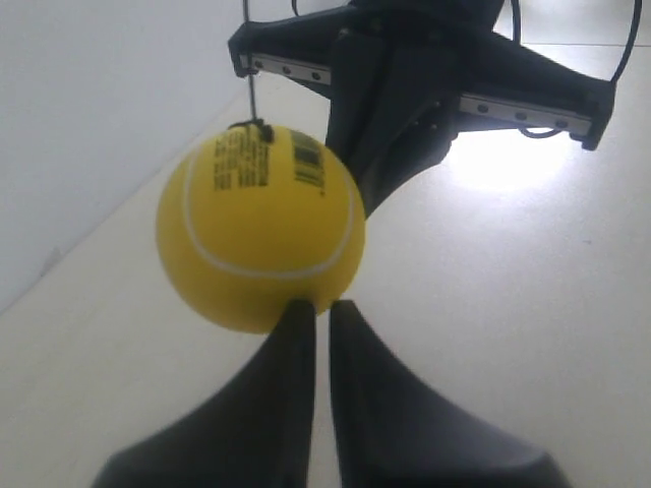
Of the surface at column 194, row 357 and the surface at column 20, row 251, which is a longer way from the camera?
Probably the surface at column 20, row 251.
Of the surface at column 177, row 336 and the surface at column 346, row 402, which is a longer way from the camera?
Probably the surface at column 177, row 336.
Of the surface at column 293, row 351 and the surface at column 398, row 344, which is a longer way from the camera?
Probably the surface at column 398, row 344.
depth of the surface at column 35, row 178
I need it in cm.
34.6 centimeters from the camera.
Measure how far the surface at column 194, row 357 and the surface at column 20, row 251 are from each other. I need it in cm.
roughly 15.4 centimeters
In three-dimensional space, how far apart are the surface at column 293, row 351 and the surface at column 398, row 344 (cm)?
That's roughly 20.3 centimeters.
